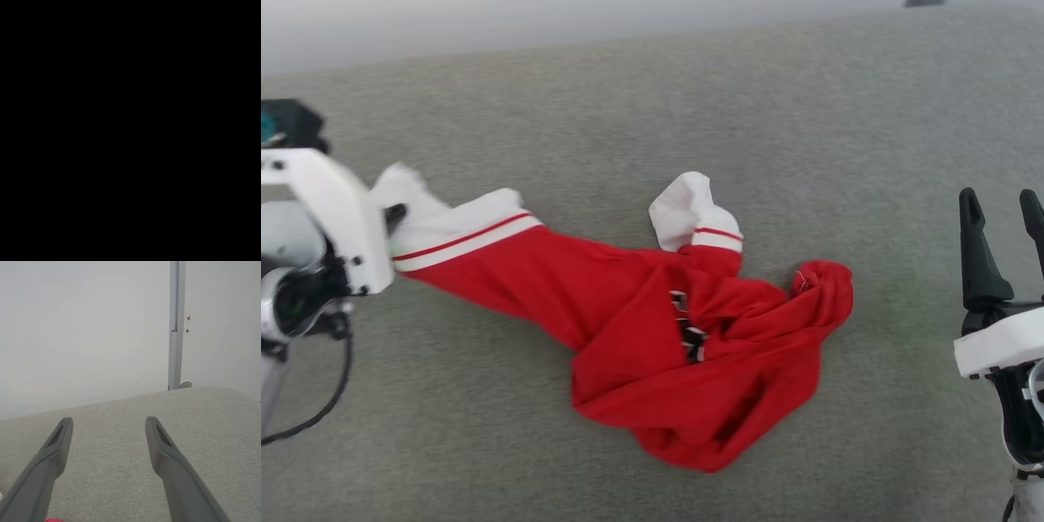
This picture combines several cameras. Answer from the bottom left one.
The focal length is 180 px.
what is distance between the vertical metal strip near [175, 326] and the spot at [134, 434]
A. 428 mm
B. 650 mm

A

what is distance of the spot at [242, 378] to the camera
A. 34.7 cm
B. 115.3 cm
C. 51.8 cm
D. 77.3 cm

D

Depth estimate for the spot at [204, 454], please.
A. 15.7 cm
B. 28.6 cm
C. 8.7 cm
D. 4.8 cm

B

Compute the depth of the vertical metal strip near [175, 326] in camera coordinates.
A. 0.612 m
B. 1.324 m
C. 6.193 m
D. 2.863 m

A

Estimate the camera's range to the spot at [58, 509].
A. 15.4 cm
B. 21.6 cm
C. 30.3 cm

B

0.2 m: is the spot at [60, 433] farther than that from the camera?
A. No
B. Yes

A

